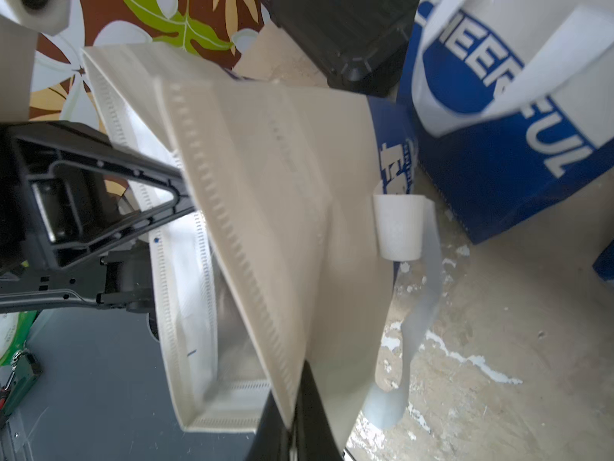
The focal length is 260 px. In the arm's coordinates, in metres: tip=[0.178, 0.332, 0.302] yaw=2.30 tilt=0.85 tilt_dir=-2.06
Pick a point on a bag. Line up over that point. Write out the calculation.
Bag: at (531, 88)
Spot straight below the gripper: (369, 338)
Offset right in the image: about 0.132 m
Offset up in the image: about 0.150 m
Image right, in the arm's axes = (cos(yaw), sin(yaw)) = (cos(2.30), sin(2.30)) = (-0.666, 0.746)
Image up, in the arm's axes = (-sin(yaw), cos(yaw)) = (-0.746, -0.666)
Move = offset right * image right + offset up * image up = 0.132 * (-0.666, 0.746) + 0.150 * (-0.746, -0.666) = (-0.200, -0.001) m
New position = tip + move = (0.178, 0.332) + (-0.200, -0.001) = (-0.022, 0.331) m
Distance to move = sqrt((-0.200)^2 + (-0.001)^2) = 0.200 m
Lined up before moving (within 0.02 m)? 0.200 >= 0.02, so no
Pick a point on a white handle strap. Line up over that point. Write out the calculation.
White handle strap: at (592, 27)
Spot straight below the gripper: (369, 338)
Offset right in the image: about 0.150 m
Offset up in the image: about 0.157 m
Image right, in the arm's axes = (cos(yaw), sin(yaw)) = (cos(2.30), sin(2.30)) = (-0.666, 0.746)
Image up, in the arm's axes = (-sin(yaw), cos(yaw)) = (-0.746, -0.666)
Move = offset right * image right + offset up * image up = 0.150 * (-0.666, 0.746) + 0.157 * (-0.746, -0.666) = (-0.217, 0.007) m
New position = tip + move = (0.178, 0.332) + (-0.217, 0.007) = (-0.039, 0.339) m
Distance to move = sqrt((-0.217)^2 + 0.007^2) = 0.217 m
Lined up before moving (within 0.02 m)? 0.217 >= 0.02, so no
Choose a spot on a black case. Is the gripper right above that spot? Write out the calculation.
Black case: at (352, 35)
Spot straight below the gripper: (369, 338)
Offset right in the image: about 0.017 m, ignoring height (the point only appears left of the landing spot because of the viewpoint)
Offset up in the image: about 0.397 m
Image right, in the arm's axes = (cos(yaw), sin(yaw)) = (cos(2.30), sin(2.30)) = (-0.666, 0.746)
Image up, in the arm's axes = (-sin(yaw), cos(yaw)) = (-0.746, -0.666)
Move = offset right * image right + offset up * image up = 0.017 * (-0.666, 0.746) + 0.397 * (-0.746, -0.666) = (-0.307, -0.252) m
New position = tip + move = (0.178, 0.332) + (-0.307, -0.252) = (-0.129, 0.080) m
Distance to move = sqrt((-0.307)^2 + (-0.252)^2) = 0.397 m
Lined up (within 0.02 m)? 0.397 >= 0.02, so no
